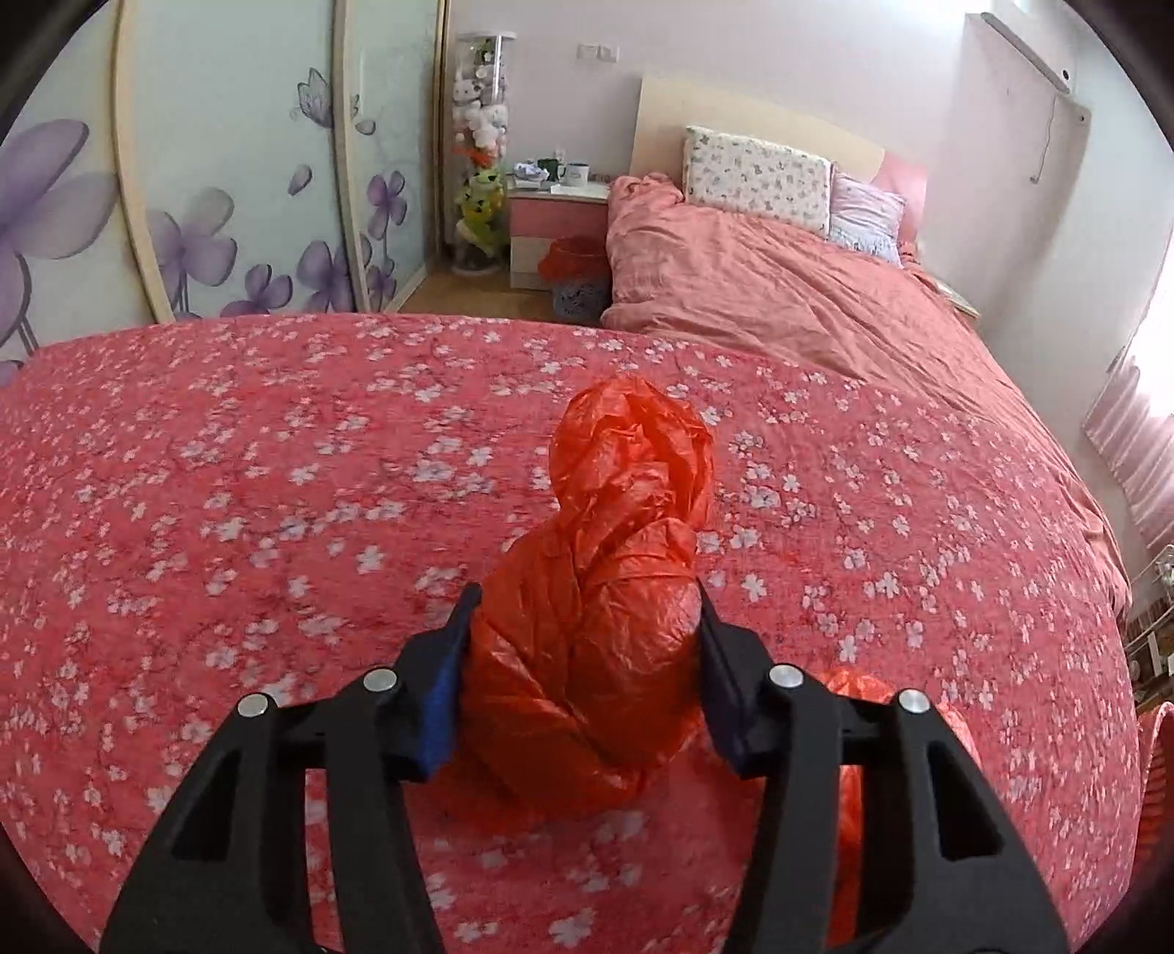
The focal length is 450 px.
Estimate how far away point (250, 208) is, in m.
0.71
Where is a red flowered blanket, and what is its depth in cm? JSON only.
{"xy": [221, 478], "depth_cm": 15.4}
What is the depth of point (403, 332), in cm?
24.1
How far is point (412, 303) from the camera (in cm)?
174.6
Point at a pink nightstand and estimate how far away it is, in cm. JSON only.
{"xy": [566, 213], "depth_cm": 157.9}
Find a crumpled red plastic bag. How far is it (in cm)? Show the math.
Location: (610, 588)
Endpoints: (481, 587), (697, 630)
Apparent span = √((697 - 481)² + (630 - 587)²) = 220 px
Real span ≈ 5.0 cm
Depth = focal length × real span / apparent span = 450 × 5.0 / 220 = 10.2 cm
